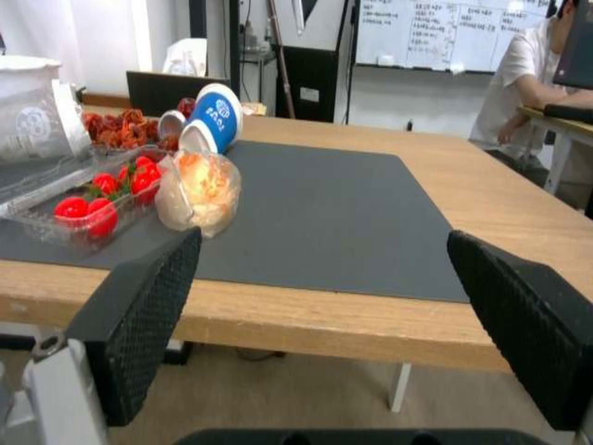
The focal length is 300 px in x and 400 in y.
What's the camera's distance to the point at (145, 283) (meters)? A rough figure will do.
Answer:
0.08 meters
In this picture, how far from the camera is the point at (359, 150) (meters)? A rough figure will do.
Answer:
0.62 meters
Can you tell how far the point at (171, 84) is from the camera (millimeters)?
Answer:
709 millimeters
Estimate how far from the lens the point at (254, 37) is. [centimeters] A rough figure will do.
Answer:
181 centimeters
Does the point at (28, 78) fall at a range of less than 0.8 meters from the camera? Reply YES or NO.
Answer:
YES
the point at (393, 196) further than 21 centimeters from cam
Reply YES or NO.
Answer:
YES
